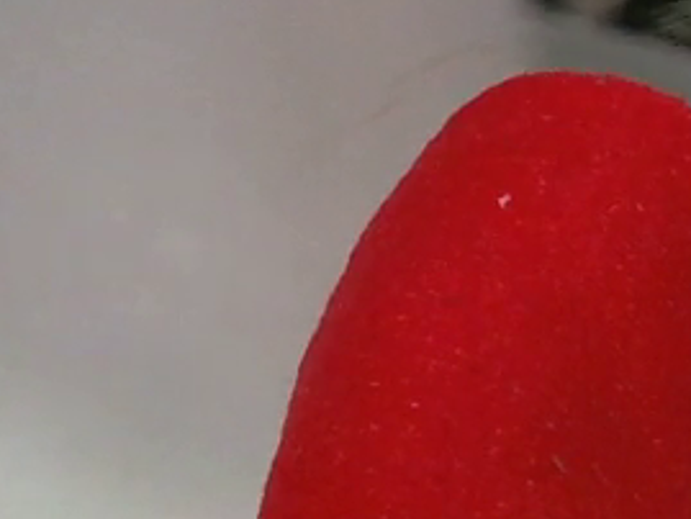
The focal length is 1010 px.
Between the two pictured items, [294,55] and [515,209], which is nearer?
[515,209]

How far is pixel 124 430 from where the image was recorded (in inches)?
12.18

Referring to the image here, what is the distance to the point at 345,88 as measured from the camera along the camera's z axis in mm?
325

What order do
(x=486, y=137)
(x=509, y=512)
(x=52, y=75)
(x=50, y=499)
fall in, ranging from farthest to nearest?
(x=52, y=75), (x=50, y=499), (x=486, y=137), (x=509, y=512)

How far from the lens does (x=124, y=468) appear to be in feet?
1.00

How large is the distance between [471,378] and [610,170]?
0.02m

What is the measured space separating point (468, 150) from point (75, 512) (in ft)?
0.81

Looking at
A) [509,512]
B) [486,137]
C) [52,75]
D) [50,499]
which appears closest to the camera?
[509,512]

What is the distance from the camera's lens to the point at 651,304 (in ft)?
0.27

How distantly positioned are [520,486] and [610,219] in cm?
2.6

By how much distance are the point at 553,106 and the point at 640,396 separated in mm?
29

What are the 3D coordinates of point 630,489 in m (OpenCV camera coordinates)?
(0.022, 0.018, 0.077)

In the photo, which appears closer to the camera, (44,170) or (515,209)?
(515,209)

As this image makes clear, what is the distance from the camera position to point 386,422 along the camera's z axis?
0.07 m

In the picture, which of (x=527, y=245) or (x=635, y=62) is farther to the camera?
(x=635, y=62)

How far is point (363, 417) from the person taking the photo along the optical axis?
76 mm

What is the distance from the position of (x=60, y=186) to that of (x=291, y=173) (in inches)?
3.03

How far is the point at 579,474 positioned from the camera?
2.90 inches

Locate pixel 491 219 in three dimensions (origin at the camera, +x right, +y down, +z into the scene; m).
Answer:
(0.013, -0.003, 0.086)

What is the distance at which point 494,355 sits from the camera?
0.08 m

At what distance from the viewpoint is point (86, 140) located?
33.9 cm

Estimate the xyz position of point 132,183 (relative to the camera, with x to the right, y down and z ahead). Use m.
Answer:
(-0.068, -0.024, 0.331)
